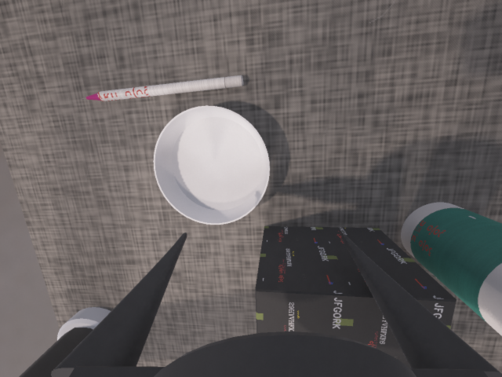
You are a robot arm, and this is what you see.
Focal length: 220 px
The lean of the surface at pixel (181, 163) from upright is 90 deg.
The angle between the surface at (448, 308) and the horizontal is 0 deg.
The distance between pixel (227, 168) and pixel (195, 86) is 7.3 cm.
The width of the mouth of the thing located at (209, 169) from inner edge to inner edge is 9.6 cm.
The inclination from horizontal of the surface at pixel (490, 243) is 90 deg.
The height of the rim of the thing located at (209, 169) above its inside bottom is 1.9 cm.
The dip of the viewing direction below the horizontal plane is 75 deg.
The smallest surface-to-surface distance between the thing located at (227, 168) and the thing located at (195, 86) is 1.9 cm.
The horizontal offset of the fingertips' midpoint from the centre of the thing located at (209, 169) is 6.1 cm.
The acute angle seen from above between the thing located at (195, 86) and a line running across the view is 4 deg.
